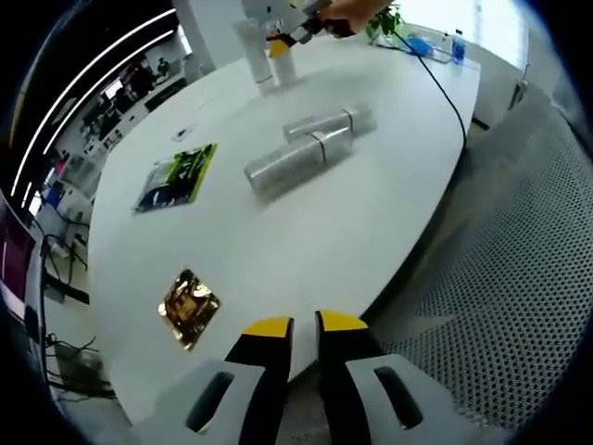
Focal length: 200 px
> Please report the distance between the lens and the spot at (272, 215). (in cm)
18.8 centimetres
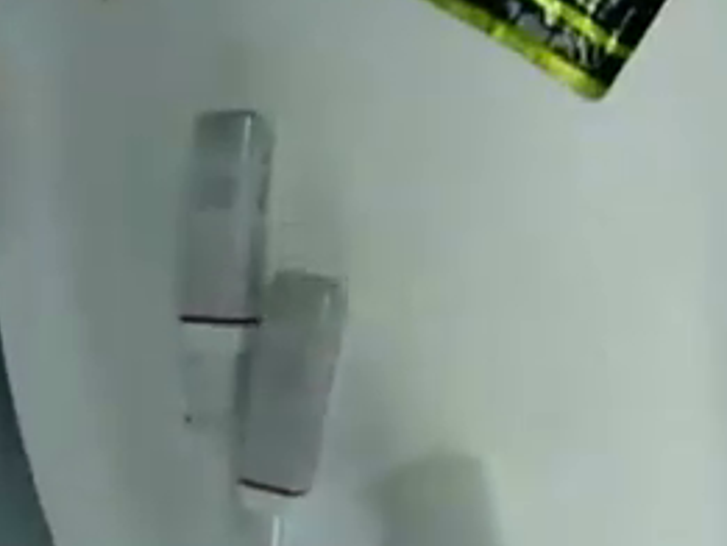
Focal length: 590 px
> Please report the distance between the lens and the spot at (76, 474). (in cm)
25.6 centimetres
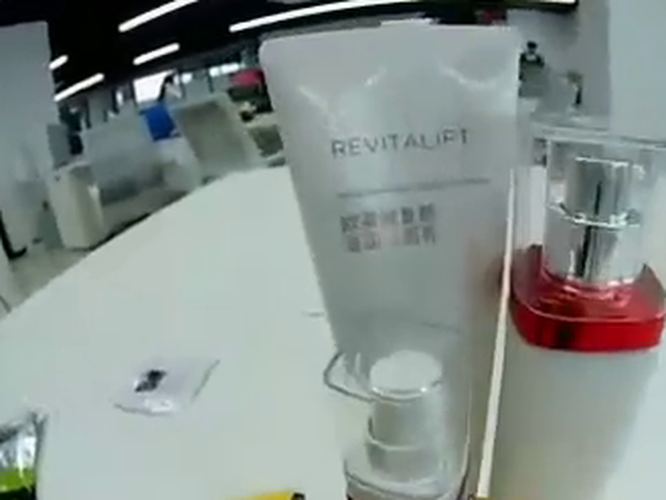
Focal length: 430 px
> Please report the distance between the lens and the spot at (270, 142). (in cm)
229.3 centimetres
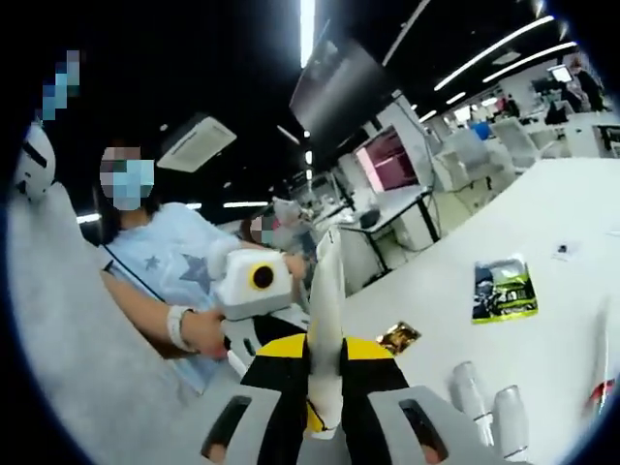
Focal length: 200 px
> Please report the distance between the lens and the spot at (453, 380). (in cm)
17.4 centimetres
